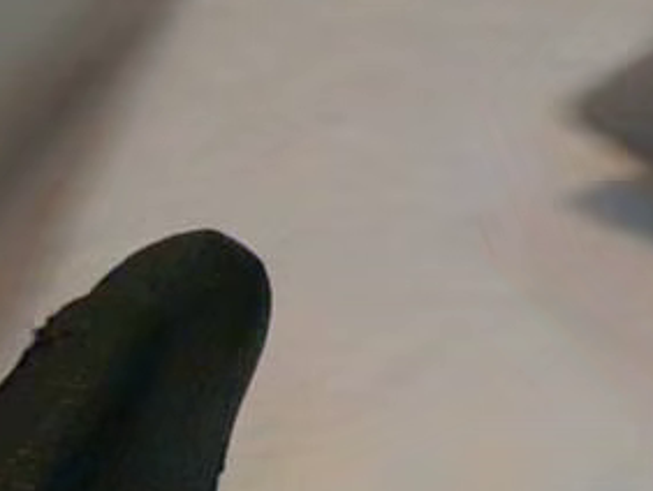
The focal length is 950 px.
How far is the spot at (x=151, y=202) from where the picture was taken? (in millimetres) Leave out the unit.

584

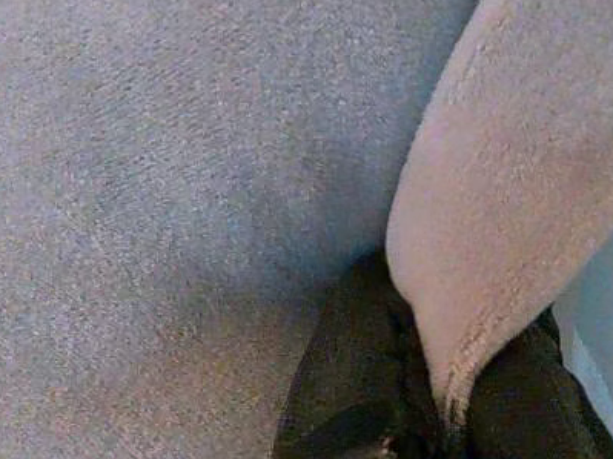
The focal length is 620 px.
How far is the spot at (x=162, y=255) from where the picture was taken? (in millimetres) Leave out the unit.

87

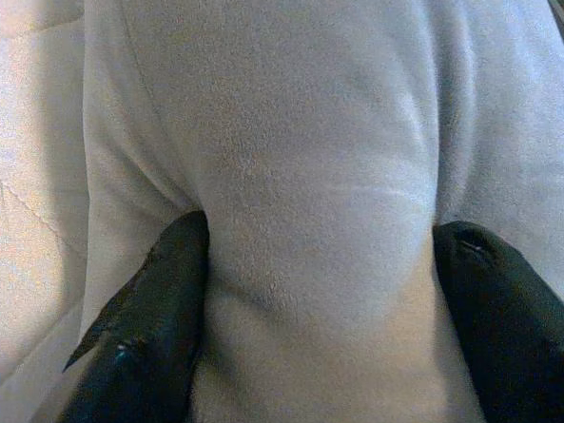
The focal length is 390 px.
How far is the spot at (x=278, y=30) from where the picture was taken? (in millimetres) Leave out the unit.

75

